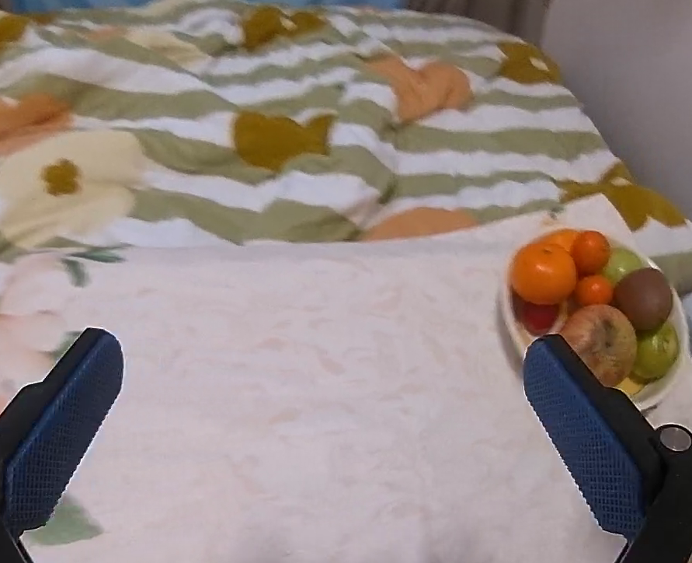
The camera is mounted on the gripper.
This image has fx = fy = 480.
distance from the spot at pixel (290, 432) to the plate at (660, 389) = 30.7 cm
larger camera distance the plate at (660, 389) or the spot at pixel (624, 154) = The spot at pixel (624, 154)
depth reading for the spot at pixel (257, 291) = 40.9 cm
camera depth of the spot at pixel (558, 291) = 36.1 cm
